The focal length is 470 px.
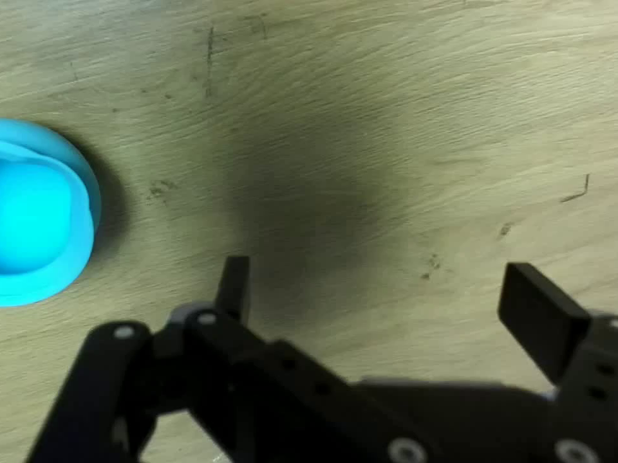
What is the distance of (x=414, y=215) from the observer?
41.4 cm

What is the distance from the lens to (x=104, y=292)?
1.186ft

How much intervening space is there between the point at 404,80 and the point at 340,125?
0.186ft

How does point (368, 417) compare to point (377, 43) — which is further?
point (377, 43)

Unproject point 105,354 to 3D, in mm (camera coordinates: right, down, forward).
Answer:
(-45, 27, 101)

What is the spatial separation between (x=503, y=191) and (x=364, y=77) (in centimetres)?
17.4

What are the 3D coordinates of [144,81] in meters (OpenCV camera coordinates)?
(-0.108, -0.098, 0.302)

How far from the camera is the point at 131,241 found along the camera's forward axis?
13.76 inches

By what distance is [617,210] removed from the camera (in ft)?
1.570

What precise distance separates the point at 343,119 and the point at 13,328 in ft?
0.984

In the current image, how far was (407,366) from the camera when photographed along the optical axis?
0.503 metres

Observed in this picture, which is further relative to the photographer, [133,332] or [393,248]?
[393,248]

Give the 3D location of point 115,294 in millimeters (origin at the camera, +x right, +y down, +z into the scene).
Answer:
(-154, 50, 366)

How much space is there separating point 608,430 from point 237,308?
0.085 metres

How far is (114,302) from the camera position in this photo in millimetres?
368

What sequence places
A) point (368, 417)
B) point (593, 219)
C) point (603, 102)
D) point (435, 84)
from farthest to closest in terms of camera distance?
point (593, 219) → point (603, 102) → point (435, 84) → point (368, 417)

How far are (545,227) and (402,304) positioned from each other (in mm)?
153

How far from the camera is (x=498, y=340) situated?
522 mm

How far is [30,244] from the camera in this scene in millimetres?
301

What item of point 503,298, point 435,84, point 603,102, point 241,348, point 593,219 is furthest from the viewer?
point 593,219

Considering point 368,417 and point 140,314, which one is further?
point 140,314

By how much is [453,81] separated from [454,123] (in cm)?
3.3

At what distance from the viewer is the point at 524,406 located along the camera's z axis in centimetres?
9.7
